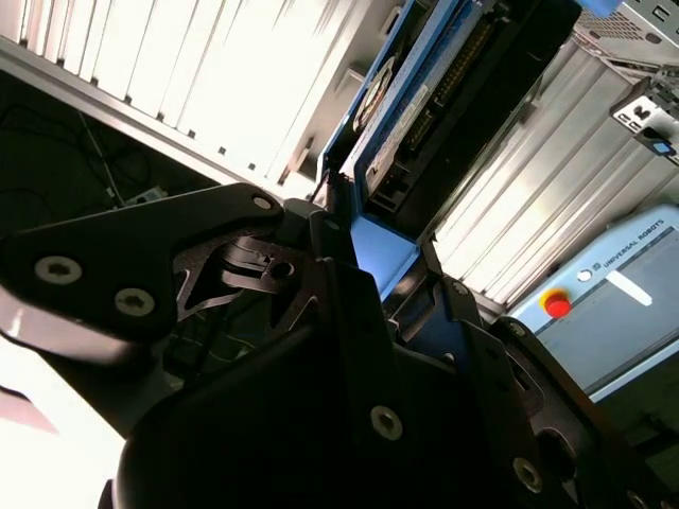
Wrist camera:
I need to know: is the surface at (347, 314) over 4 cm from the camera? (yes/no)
yes
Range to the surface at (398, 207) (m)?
0.130 m
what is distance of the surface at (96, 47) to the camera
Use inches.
17.9 in
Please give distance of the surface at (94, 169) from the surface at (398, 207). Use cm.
153.3 cm
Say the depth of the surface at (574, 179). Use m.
0.502 m
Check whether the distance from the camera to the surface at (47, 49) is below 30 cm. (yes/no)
no
